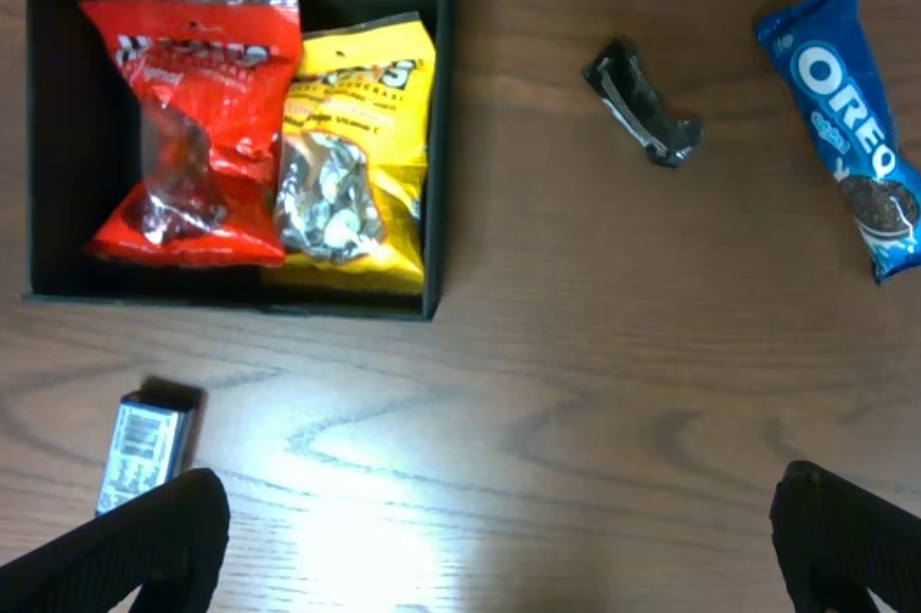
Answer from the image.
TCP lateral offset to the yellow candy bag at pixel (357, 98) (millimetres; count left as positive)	72
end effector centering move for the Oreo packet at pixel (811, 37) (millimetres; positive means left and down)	[-183, -74]
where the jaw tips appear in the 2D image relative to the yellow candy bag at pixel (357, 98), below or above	below
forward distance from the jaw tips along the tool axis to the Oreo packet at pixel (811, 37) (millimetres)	291
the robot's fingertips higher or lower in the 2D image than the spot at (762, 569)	higher
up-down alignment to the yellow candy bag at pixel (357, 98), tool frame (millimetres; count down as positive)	-44
